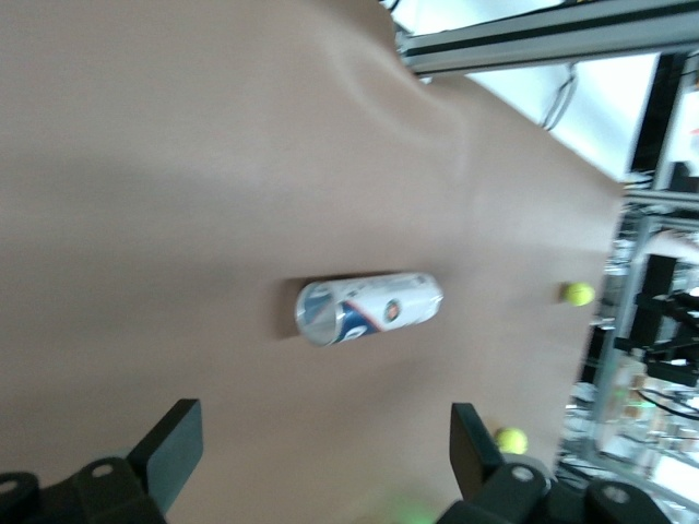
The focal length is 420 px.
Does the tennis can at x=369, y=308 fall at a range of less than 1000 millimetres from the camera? Yes.
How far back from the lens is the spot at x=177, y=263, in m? 0.403 metres.
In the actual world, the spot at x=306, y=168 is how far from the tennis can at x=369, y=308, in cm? 18.3 centimetres.
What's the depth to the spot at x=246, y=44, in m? 0.404 metres.
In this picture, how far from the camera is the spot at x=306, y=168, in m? 0.486 metres.
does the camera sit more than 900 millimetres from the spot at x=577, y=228 Yes.
